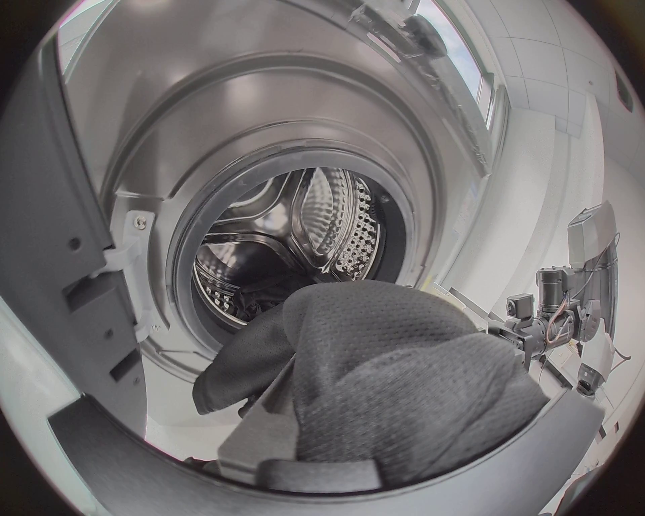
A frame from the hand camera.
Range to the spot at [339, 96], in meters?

~0.112 m

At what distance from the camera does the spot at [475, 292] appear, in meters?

~1.657 m

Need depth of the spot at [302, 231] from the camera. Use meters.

~0.477 m

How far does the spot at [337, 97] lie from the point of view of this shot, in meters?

~0.112 m

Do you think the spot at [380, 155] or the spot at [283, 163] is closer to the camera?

the spot at [283, 163]

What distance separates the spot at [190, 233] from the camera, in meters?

~0.113 m

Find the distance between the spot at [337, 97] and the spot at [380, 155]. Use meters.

~0.070 m

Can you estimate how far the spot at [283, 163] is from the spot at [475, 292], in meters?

~2.467 m

